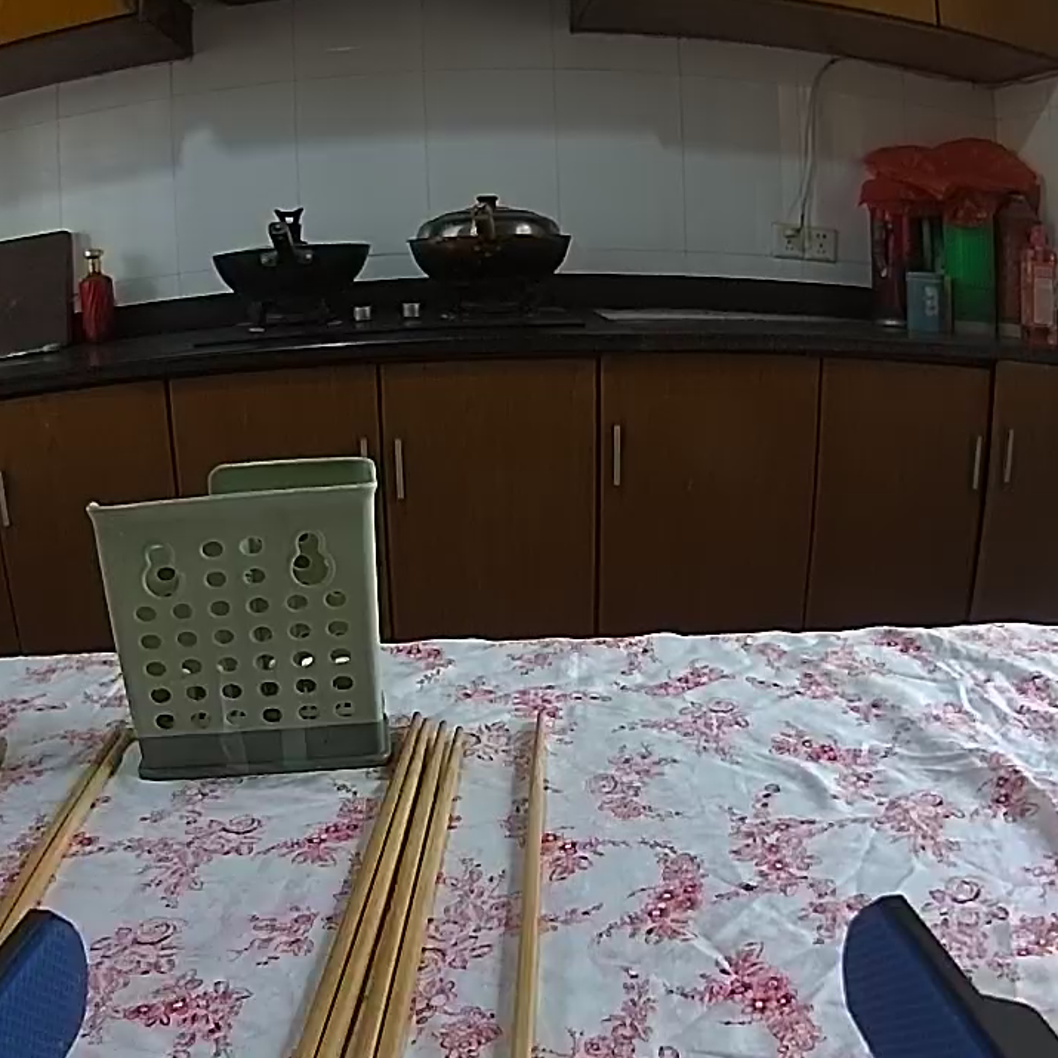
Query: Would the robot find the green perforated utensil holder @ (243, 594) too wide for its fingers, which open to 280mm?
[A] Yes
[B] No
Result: B
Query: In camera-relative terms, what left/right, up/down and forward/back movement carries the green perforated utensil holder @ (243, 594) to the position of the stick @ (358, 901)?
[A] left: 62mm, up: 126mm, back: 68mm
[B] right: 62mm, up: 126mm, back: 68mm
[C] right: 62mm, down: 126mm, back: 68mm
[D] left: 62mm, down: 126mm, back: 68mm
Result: C
